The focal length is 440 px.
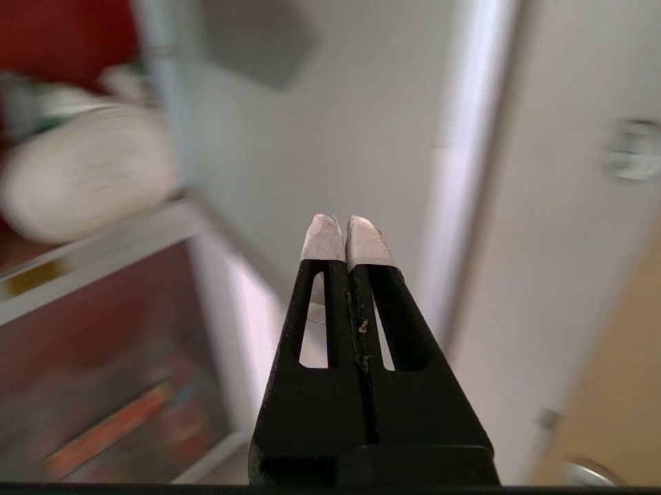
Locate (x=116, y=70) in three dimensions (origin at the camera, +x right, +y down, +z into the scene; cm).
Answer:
(-33.7, -27.9, 68.1)

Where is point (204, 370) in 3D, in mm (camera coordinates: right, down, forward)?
(-289, 284, 1004)

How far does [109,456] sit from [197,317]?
0.35m

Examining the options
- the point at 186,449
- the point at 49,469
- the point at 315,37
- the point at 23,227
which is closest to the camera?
the point at 315,37

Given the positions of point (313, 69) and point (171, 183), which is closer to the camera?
point (313, 69)

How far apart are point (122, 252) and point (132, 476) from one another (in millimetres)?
591

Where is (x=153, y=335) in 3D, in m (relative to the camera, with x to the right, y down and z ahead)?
(-0.349, 0.174, 0.855)

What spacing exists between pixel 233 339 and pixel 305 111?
27.25 inches

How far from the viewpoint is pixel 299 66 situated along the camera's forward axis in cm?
43.3

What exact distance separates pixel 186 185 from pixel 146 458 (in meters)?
0.66

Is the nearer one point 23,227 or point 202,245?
point 23,227

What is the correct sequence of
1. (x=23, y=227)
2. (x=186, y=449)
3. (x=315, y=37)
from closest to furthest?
(x=315, y=37)
(x=23, y=227)
(x=186, y=449)

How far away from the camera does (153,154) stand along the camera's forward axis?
695 millimetres

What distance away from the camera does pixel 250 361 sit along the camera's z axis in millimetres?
1090

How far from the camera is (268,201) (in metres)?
0.58

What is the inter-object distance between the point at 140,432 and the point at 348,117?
2.828ft

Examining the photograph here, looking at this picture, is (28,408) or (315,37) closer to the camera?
(315,37)

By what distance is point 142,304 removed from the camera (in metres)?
0.81

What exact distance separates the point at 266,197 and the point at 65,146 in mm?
296

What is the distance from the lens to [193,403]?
3.369ft

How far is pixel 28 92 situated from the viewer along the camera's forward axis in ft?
1.83

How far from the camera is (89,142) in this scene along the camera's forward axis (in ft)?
2.03

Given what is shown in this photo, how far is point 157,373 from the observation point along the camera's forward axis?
90.8cm
